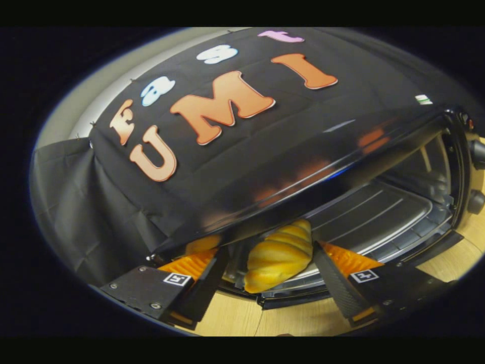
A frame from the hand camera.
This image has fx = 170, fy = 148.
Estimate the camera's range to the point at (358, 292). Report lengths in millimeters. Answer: Its depth is about 49 millimeters.
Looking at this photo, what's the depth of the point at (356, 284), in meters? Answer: About 0.056 meters from the camera.
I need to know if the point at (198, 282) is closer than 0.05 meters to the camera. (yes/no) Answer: No
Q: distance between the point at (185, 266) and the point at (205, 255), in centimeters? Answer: I get 2.6 centimeters.
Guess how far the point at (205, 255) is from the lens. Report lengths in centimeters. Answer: I'd say 12.8 centimeters.
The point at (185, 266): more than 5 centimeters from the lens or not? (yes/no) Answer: Yes
